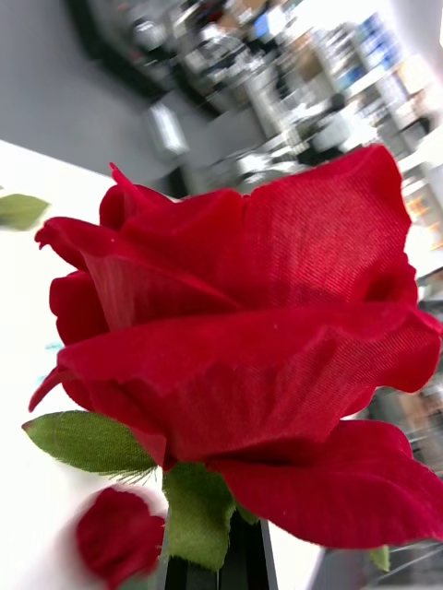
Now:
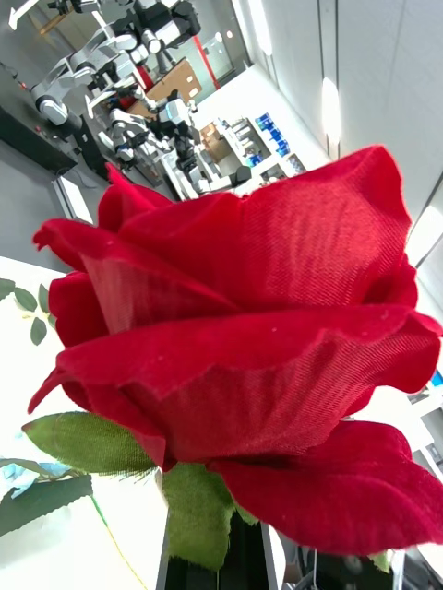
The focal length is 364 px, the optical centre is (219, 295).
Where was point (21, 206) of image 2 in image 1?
[121, 139]
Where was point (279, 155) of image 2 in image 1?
[382, 68]
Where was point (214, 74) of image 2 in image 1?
out of view
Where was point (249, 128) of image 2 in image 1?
[347, 38]
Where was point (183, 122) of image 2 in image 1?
[275, 38]
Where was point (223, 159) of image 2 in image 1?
[314, 78]
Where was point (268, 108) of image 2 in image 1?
[373, 10]
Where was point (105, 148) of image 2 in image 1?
[193, 73]
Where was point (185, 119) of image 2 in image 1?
[278, 34]
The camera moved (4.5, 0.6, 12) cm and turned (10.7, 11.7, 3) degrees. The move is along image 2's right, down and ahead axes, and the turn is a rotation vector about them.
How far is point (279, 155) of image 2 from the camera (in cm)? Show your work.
In image 1: (382, 68)
Lens distortion: small
With the camera's turn undone = (382, 68) rotated by (-10.7, -11.7, -3) degrees = (281, 159)
Disparity in y = 159 - 155 = 4 px, too small to triangulate
Depth ≈ 562.9 cm
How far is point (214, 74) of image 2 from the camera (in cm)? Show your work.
In image 1: out of view, so can't triangulate
Depth ≈ 597.8 cm
